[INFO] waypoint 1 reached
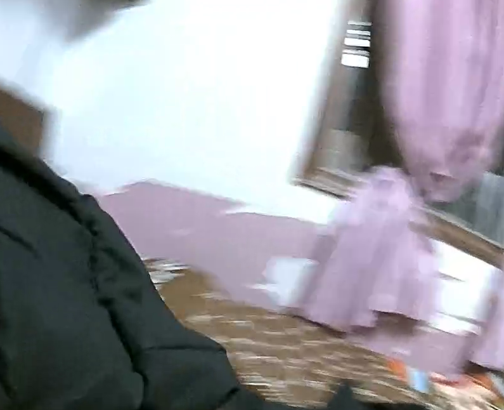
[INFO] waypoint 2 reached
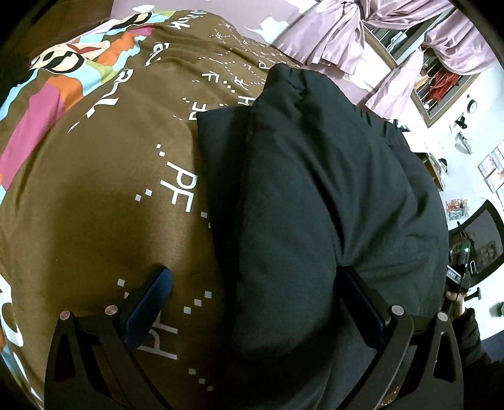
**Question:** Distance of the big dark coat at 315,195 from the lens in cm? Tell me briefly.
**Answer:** About 10 cm from the camera.

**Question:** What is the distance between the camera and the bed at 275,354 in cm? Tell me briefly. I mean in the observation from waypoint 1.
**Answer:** I'd say 63 cm.

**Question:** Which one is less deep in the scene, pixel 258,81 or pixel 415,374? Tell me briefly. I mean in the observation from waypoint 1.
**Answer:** The nearer one is pixel 415,374.

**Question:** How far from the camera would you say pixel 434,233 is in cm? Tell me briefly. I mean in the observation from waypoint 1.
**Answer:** Its depth is about 133 cm.

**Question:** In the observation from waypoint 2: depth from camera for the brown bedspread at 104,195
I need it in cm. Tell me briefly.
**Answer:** Estimated at 10 cm.

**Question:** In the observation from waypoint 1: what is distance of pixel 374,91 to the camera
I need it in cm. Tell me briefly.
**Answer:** Roughly 136 cm.

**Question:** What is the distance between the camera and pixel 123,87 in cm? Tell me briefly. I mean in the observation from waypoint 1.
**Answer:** I'd estimate 132 cm.

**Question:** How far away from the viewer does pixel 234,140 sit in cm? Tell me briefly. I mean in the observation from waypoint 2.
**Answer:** About 14 cm.

